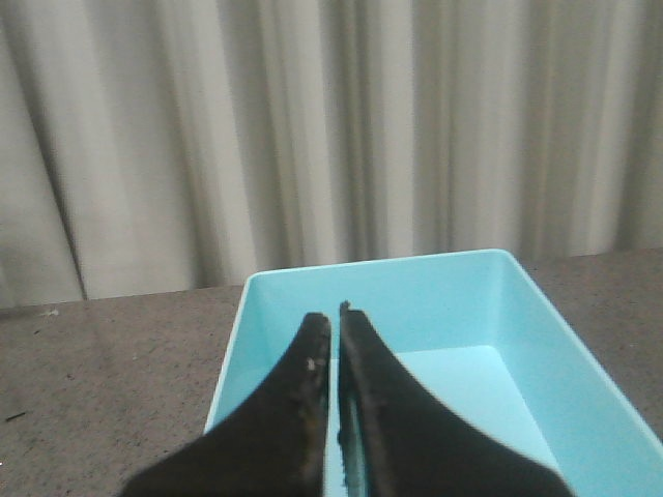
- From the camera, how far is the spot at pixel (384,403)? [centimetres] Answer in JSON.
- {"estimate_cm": 7.4}
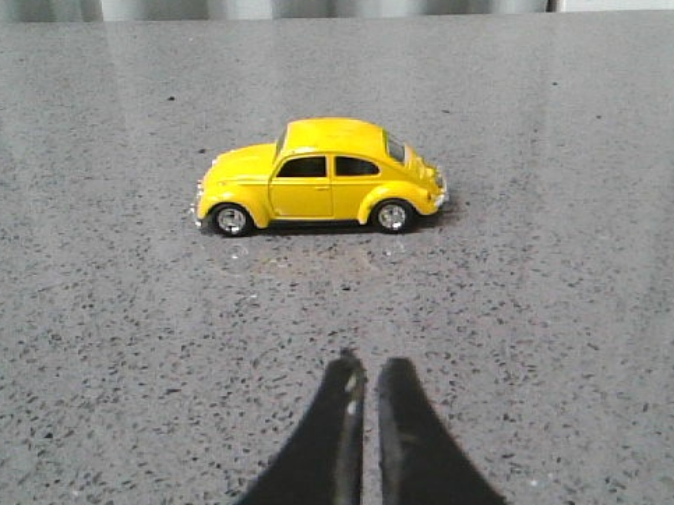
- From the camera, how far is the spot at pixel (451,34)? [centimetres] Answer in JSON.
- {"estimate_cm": 55.5}
